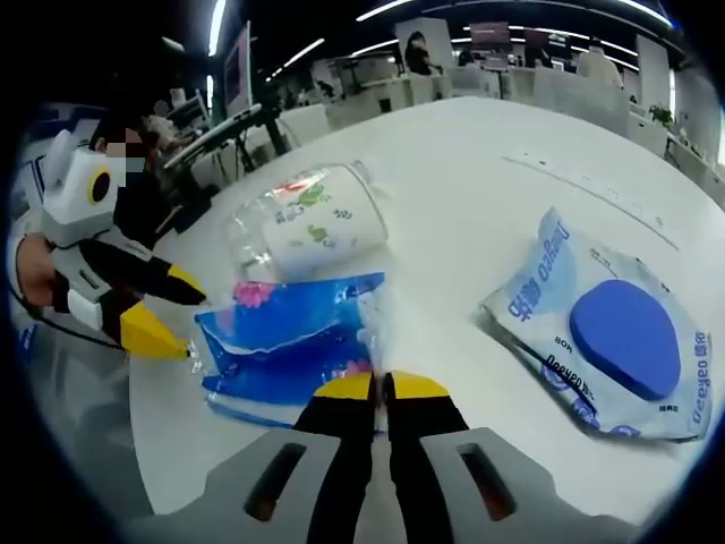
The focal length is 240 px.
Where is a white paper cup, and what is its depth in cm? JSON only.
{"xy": [329, 220], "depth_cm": 16.1}
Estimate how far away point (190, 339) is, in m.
0.17
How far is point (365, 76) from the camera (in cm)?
376.6
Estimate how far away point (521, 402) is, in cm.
9.3
